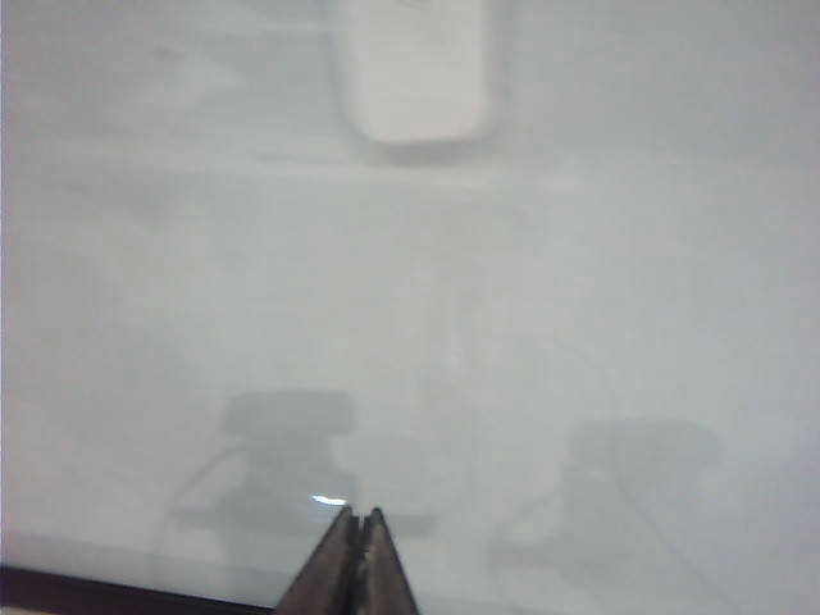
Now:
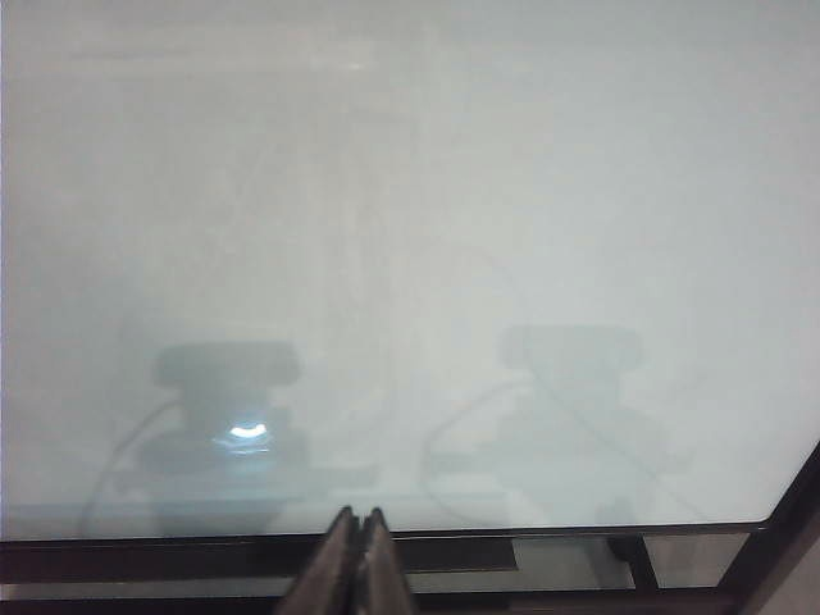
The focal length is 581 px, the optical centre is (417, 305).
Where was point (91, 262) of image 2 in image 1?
[294, 365]
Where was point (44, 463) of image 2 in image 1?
[201, 523]
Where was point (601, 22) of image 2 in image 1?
[786, 229]
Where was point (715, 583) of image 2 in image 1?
out of view
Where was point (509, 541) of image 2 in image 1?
out of view
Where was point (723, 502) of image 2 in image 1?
out of view
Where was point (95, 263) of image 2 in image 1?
[297, 366]
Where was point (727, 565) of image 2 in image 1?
out of view
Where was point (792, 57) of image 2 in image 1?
out of view
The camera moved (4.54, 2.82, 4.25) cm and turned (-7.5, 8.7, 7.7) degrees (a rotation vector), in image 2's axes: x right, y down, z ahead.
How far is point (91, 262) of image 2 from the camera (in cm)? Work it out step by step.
In image 1: (294, 365)
Lens distortion: small
Without the rotation = (294, 365) rotated by (7.5, -8.7, -7.7) degrees = (204, 312)
Parallax in x = 204 - 91 = 113 px
Pixels from centre = 204 - 417 = -213 px
Depth = (focal length * move right - pixels from centre * move ahead) / parallax = (581 * 4.54 - (-213) * 4.25) / 113 = (2637.74 - (-905.25)) / 113 = 3542.99 / 113 = 31.4 cm
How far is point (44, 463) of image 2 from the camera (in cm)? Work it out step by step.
In image 1: (201, 523)
Lens distortion: small
Without the rotation = (201, 523) rotated by (7.5, -8.7, -7.7) degrees = (134, 484)
Parallax in x = 134 - 44 = 90 px
Pixels from centre = 134 - 417 = -283 px
Depth = (focal length * move right - pixels from centre * move ahead) / parallax = (581 * 4.54 - (-283) * 4.25) / 90 = (2637.74 - (-1202.75)) / 90 = 3840.49 / 90 = 42.7 cm
